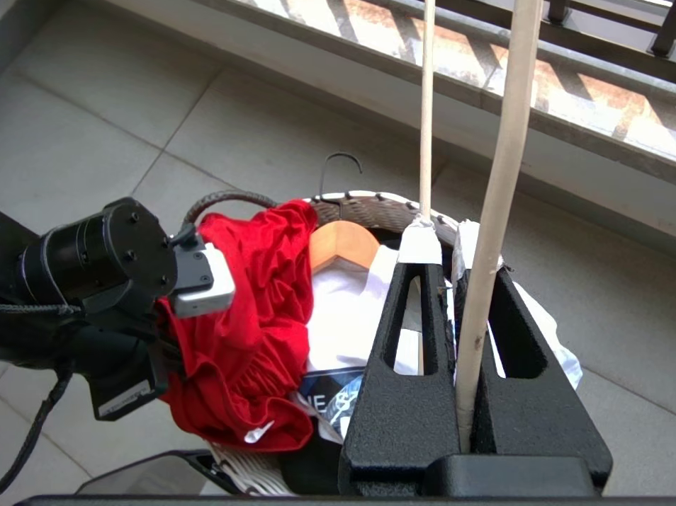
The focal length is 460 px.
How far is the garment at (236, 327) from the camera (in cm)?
42.8
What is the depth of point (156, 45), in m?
1.096
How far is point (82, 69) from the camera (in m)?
1.121
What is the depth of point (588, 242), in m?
0.788
